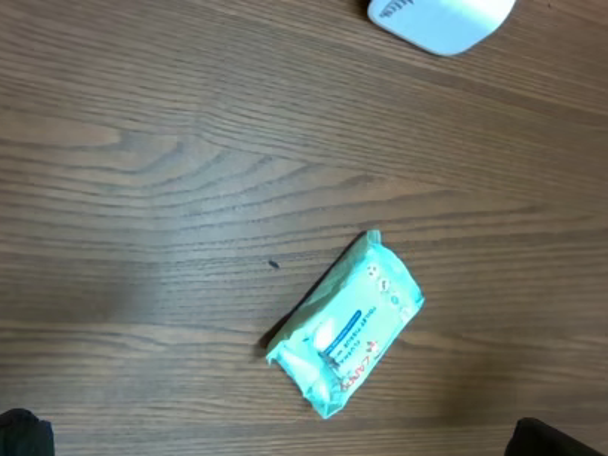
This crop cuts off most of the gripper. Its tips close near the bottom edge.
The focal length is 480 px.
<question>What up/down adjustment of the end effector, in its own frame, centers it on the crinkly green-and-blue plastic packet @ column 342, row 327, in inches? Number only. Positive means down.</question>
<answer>4.5</answer>
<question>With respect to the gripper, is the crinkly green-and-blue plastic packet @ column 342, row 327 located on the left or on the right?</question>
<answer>right</answer>
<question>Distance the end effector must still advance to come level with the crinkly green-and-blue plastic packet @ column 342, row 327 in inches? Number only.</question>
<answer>8.6</answer>
